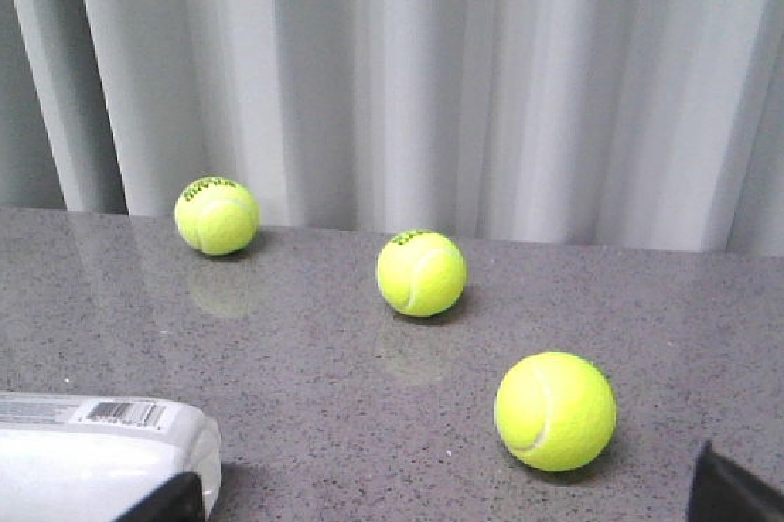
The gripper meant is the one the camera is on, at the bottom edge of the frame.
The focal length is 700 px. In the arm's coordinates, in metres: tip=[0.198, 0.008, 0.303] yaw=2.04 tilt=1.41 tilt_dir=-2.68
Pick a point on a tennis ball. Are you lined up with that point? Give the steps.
Tennis ball: at (555, 406)
Going straight down, the gripper lands: below the image
Gap right in the image ≈ 0.063 m
Gap up in the image ≈ 0.213 m
Image right, in the arm's axes = (cos(yaw), sin(yaw)) = (cos(2.04), sin(2.04)) = (-0.452, 0.892)
Image up, in the arm's axes = (-sin(yaw), cos(yaw)) = (-0.892, -0.452)
Move = gap right × image right + gap up × image up = 0.063 × (-0.452, 0.892) + 0.213 × (-0.892, -0.452) = (-0.218, -0.040) m
Target = tip + move = (0.198, 0.008) + (-0.218, -0.040) = (-0.020, -0.032) m
Distance to move = √((-0.218)² + (-0.040)²) = 0.222 m
Lined up (within 0.02 m)? 0.222 ≥ 0.02, so no
